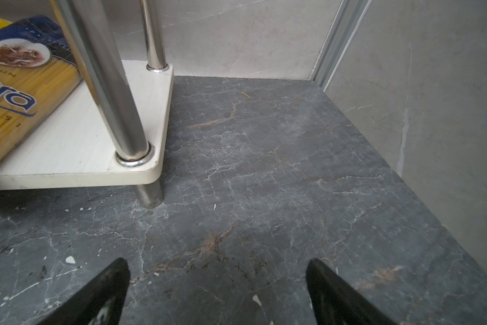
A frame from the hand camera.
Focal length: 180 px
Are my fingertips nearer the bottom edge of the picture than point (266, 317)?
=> No.
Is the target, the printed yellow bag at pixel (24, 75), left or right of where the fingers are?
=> left
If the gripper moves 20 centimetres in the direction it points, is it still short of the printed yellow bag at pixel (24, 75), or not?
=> No.
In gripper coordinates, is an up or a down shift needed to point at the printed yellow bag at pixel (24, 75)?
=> Up.
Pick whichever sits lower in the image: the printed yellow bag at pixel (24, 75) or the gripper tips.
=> The gripper tips.
